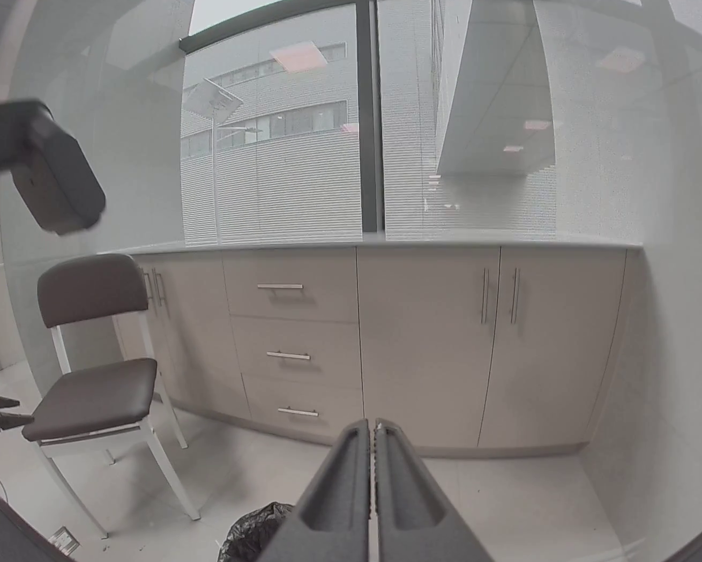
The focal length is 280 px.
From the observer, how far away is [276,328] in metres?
0.861

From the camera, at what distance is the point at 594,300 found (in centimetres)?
59.2

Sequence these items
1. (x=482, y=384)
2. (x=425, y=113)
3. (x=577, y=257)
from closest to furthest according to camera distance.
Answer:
(x=577, y=257), (x=482, y=384), (x=425, y=113)

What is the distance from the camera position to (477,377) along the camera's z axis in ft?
2.394

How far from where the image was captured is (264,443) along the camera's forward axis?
40.06 inches

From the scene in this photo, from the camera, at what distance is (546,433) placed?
70.9 cm

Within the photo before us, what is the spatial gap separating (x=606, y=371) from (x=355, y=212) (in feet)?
3.705

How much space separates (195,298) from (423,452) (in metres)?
0.989

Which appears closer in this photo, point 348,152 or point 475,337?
point 475,337

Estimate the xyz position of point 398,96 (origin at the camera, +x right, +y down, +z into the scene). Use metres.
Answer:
(0.197, -0.789, 1.041)

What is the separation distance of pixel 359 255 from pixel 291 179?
2.484 feet

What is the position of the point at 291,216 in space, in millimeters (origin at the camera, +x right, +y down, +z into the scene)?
(-290, -314, 1328)

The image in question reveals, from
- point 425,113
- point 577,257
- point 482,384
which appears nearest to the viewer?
point 577,257

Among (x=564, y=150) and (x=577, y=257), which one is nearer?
(x=577, y=257)

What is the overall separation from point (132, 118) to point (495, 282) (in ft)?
5.888

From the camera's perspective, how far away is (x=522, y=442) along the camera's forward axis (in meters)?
0.739

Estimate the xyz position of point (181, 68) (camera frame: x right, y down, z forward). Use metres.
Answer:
(-1.077, -1.308, 1.315)

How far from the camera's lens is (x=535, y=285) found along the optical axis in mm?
632

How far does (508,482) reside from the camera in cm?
72.1

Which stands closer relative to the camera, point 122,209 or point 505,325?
point 505,325

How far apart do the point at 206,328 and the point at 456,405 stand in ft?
2.908

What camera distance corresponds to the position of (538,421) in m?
0.708

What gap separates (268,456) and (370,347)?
0.629 m
